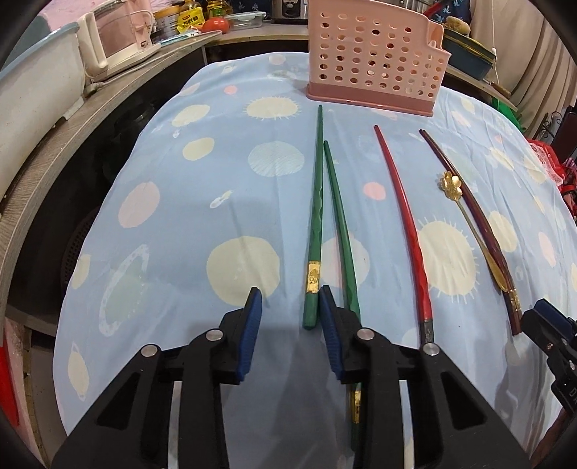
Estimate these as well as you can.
Estimate depth: the spot at (447, 278). No need to be exact. Say it as you would aloud.

five inches

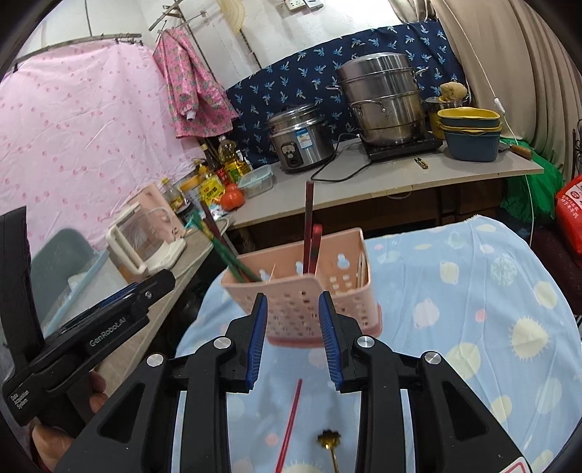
Estimate depth: the spot at (425, 184). No need to be exact. Say it as you would aloud.

twenty inches

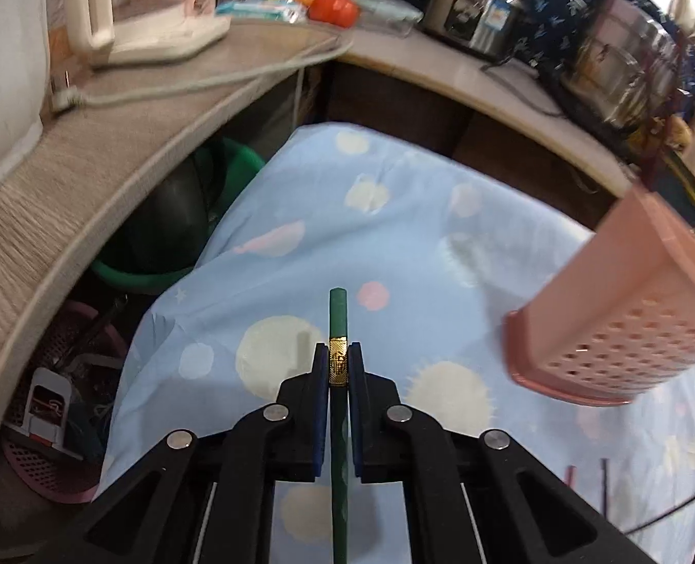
Estimate depth: the spot at (551, 186). No need to be exact. Say it as you would aloud.

twenty-two inches

